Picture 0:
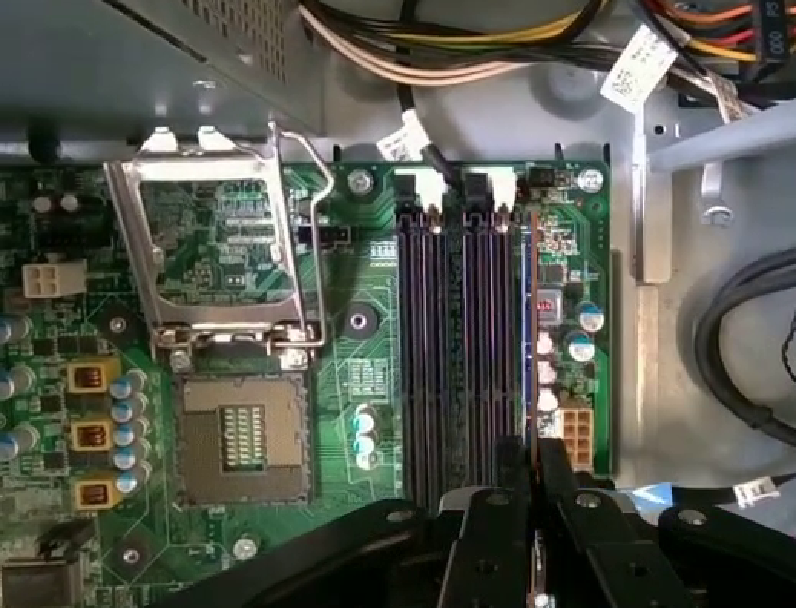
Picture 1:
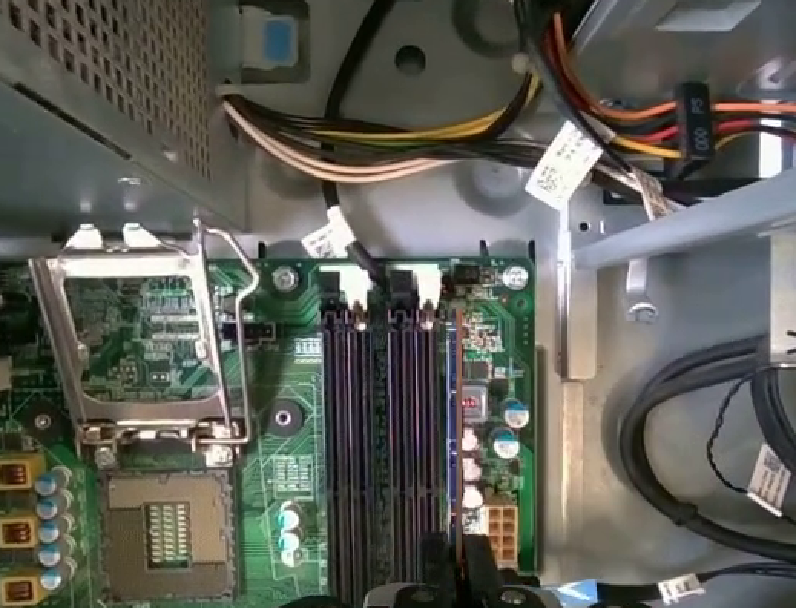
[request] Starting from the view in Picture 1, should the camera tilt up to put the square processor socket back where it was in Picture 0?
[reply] no
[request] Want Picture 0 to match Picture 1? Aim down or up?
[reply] up
